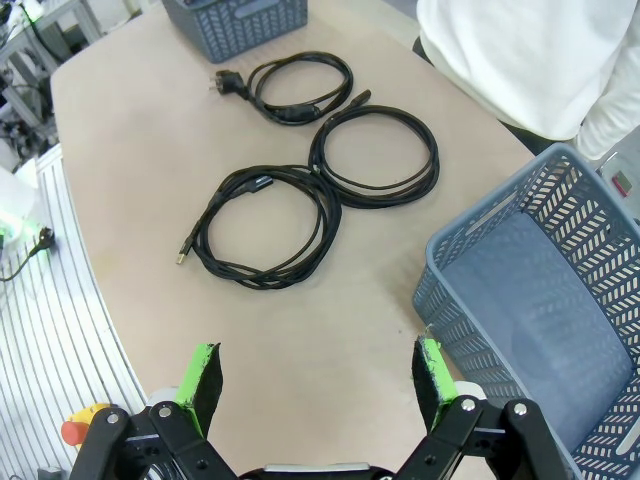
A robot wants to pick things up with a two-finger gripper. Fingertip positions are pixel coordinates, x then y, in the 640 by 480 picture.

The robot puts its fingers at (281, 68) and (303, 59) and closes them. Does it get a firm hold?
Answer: No

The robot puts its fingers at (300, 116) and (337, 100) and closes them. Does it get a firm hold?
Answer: No

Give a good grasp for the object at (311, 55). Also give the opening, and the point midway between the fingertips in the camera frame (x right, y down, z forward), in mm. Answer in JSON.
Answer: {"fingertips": [[245, 109], [270, 100]], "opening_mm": 39, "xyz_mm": [-92, -211, 503]}

